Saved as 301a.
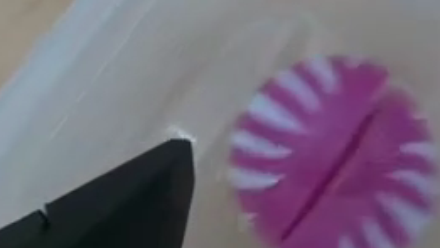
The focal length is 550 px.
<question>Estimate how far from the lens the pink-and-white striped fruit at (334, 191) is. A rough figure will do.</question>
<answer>12 centimeters</answer>
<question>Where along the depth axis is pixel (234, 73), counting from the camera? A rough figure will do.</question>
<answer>17 centimeters</answer>
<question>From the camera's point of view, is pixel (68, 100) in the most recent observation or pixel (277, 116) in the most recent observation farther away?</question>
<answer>Pixel (68, 100) in the most recent observation</answer>
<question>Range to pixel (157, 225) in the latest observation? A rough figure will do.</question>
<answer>9 centimeters</answer>
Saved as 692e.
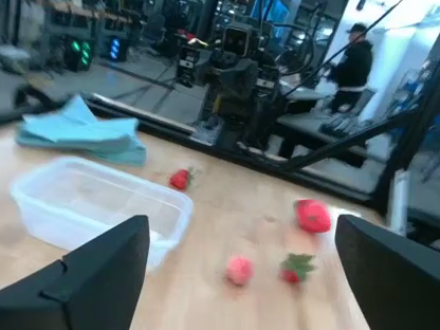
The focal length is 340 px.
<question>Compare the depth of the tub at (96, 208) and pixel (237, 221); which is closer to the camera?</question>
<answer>The tub at (96, 208)</answer>
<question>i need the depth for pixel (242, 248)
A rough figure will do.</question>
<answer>45 centimeters</answer>
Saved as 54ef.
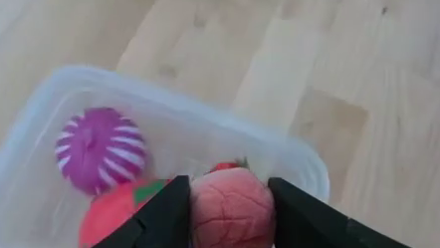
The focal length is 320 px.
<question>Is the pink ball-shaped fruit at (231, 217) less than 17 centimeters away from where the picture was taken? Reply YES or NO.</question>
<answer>YES</answer>
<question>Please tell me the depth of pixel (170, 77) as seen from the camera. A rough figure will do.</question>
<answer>25 centimeters</answer>
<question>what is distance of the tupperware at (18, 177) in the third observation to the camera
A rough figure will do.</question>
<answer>22 centimeters</answer>
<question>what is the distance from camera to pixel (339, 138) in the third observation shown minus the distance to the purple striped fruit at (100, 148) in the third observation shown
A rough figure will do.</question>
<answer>5 centimeters</answer>
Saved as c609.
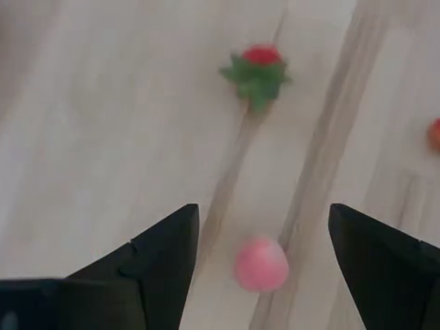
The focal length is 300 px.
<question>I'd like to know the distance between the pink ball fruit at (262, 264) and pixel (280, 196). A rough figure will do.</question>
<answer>5 centimeters</answer>
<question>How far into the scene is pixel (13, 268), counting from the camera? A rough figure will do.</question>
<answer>18 centimeters</answer>
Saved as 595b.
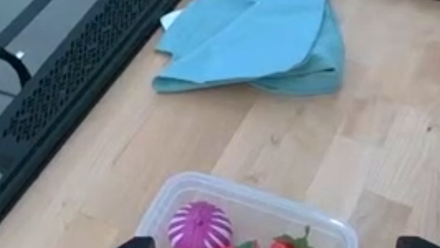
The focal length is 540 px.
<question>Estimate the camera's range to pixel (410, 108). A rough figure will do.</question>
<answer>55 centimeters</answer>
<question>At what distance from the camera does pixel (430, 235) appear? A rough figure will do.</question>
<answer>46 centimeters</answer>
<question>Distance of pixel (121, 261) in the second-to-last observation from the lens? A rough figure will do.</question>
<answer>7 centimeters</answer>
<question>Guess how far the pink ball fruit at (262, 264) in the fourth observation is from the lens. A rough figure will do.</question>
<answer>16 centimeters</answer>
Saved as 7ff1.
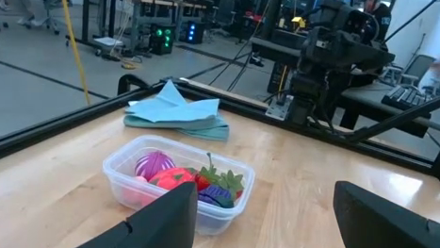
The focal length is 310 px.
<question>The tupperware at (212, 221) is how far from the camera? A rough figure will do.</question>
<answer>34 centimeters</answer>
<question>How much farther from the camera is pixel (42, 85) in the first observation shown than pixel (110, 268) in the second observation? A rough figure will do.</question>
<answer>11 centimeters</answer>
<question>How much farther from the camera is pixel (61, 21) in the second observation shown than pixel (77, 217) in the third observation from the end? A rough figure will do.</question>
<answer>353 centimeters</answer>
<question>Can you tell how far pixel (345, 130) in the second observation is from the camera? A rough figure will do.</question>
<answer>114 centimeters</answer>
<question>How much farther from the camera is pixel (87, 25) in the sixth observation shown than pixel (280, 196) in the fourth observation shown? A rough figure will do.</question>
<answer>415 centimeters</answer>
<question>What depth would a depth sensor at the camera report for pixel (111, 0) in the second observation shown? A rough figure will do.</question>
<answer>379 centimeters</answer>
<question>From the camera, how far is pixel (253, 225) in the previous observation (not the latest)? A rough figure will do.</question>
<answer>46 centimeters</answer>
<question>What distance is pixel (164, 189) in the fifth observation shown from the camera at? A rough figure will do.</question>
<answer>46 centimeters</answer>
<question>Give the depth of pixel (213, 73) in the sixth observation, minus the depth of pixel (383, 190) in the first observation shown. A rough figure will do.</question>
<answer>428 centimeters</answer>
